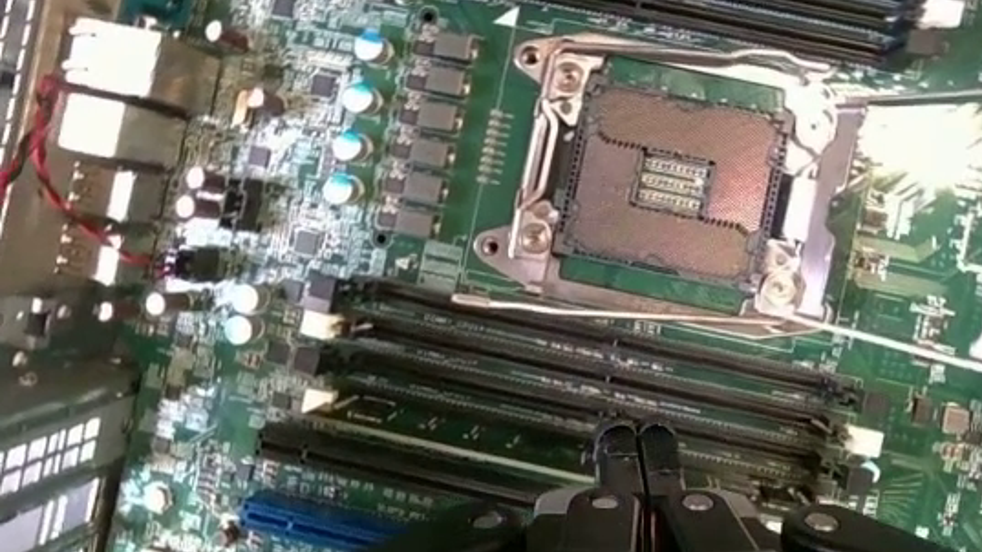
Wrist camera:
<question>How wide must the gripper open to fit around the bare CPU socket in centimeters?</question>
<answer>About 5.9 cm.</answer>
